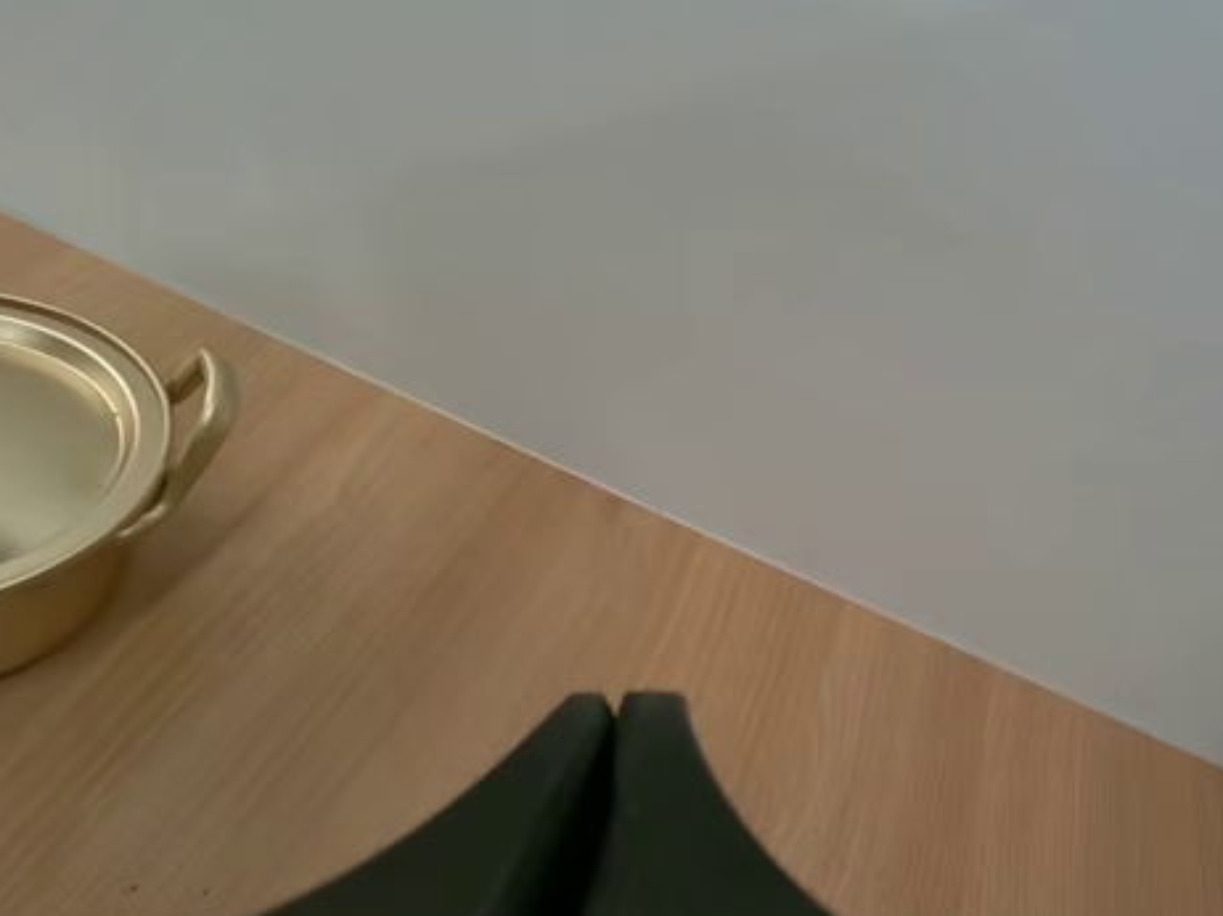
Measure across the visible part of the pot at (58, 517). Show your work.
True size ~ 13.6 cm
Edge pixels: (58, 308), (58, 647)
Size in the image = 647 - 308 = 339 px
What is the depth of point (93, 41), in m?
0.474
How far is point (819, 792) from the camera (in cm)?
44.3
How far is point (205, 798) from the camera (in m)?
0.361
